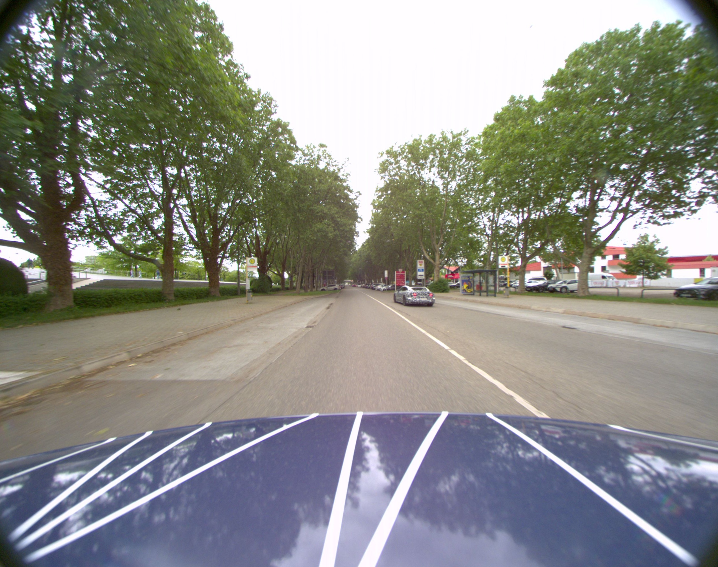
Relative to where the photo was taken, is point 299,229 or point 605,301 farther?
point 299,229

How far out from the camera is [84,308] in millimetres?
13334

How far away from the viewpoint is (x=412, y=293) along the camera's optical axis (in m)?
15.6

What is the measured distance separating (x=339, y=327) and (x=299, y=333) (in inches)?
63.1

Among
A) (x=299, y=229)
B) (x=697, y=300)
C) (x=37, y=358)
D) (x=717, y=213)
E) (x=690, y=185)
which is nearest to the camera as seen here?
(x=37, y=358)

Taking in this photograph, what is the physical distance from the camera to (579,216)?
22429mm

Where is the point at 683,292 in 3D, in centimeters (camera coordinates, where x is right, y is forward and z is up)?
(2141, 1673, -41)

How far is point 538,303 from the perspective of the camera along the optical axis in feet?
49.1

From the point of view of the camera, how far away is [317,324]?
11122 millimetres

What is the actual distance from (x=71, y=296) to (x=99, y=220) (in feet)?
26.8

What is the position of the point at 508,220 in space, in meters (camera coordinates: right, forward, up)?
(17.97, 30.48, 7.98)

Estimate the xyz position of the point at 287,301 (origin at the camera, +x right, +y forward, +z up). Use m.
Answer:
(-6.33, 21.80, -1.31)

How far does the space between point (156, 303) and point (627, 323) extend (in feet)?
85.4

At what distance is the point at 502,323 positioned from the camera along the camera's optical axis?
32.0 feet

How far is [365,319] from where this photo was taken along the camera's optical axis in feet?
38.9

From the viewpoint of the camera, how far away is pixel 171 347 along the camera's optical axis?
684cm

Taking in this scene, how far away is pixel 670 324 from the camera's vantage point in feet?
27.3

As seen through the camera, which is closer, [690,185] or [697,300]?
[697,300]

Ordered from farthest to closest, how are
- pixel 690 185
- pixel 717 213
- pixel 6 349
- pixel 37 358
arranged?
1. pixel 690 185
2. pixel 717 213
3. pixel 6 349
4. pixel 37 358

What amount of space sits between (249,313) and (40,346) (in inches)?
285

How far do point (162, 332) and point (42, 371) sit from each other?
3.67m

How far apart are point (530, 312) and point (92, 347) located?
54.8 ft
